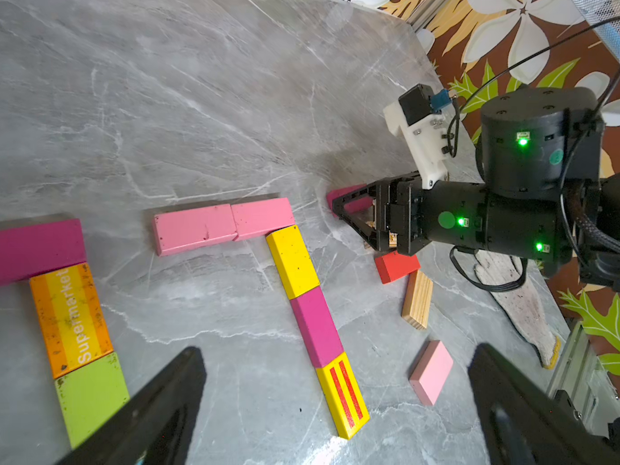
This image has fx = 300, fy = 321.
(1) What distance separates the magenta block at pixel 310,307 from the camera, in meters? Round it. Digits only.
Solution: 0.28
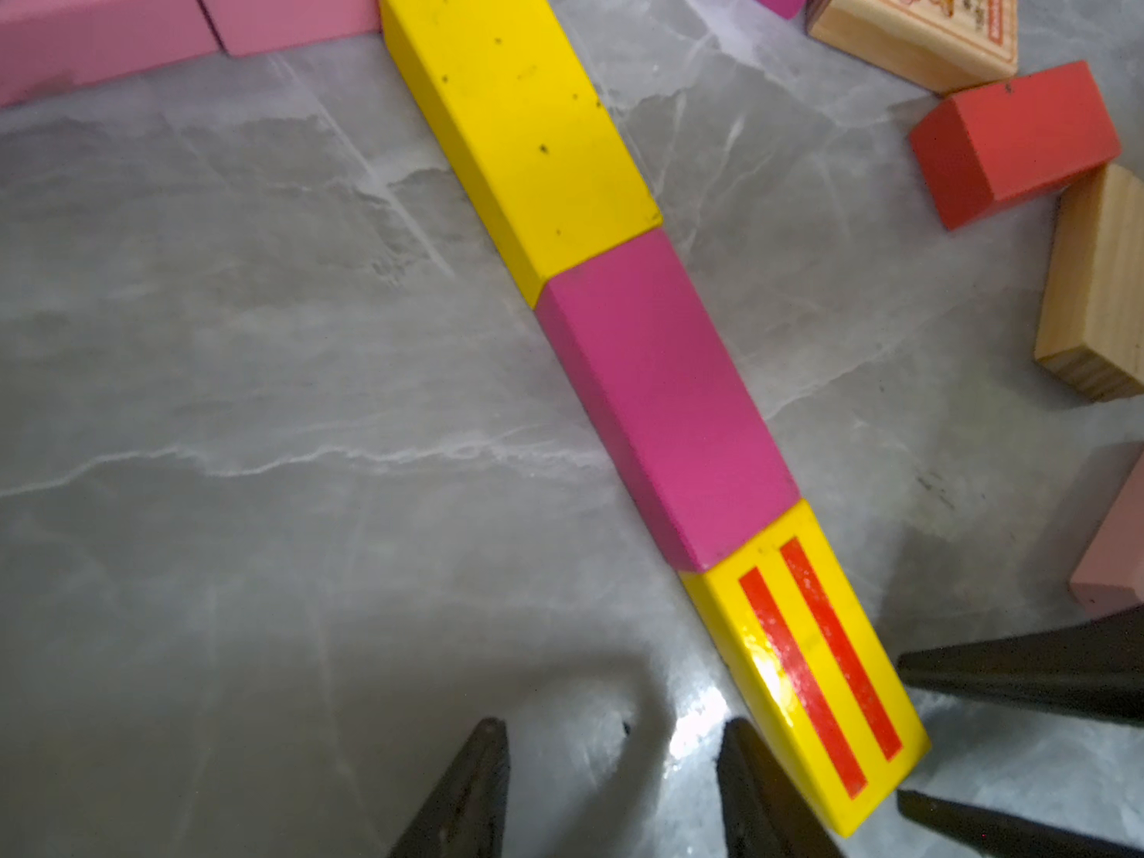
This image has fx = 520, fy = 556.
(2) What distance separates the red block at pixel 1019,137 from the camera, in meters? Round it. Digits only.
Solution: 0.14
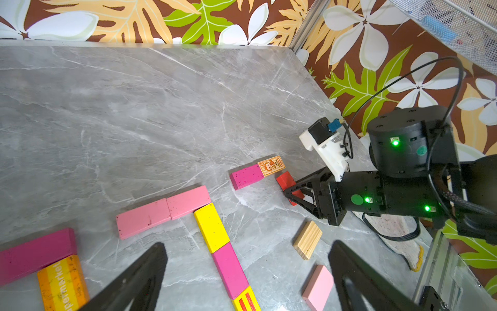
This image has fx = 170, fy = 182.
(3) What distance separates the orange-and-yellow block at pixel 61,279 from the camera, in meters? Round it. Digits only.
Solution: 0.18
